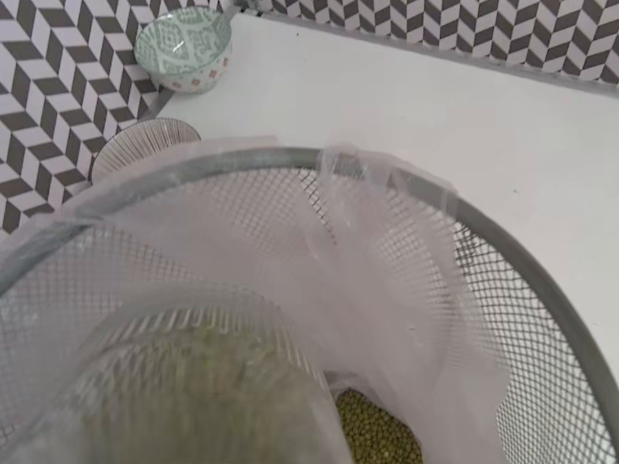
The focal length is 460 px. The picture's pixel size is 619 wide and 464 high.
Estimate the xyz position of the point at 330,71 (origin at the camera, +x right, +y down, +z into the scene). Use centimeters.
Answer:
(3.2, -19.3, 61.2)

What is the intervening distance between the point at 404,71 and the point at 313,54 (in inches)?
4.91

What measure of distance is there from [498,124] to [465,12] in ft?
0.530

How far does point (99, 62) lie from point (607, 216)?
0.552 meters

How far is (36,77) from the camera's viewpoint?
1.556ft

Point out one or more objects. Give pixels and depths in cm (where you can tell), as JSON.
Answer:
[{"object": "ribbed bowl", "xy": [145, 141]}, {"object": "patterned bowl", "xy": [182, 49], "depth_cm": 59.4}]

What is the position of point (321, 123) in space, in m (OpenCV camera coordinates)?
(0.019, -0.121, 0.568)

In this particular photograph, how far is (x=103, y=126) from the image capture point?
558 millimetres

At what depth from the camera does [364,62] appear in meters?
0.612

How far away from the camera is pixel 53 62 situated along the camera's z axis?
1.596 feet

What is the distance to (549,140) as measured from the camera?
1.635ft

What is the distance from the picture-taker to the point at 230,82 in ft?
2.032

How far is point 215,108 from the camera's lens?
0.597 metres

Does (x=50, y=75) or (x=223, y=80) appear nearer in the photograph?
(x=50, y=75)

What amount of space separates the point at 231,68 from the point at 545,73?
15.87 inches

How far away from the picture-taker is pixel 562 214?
44.7 cm

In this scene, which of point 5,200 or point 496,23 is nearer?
point 5,200
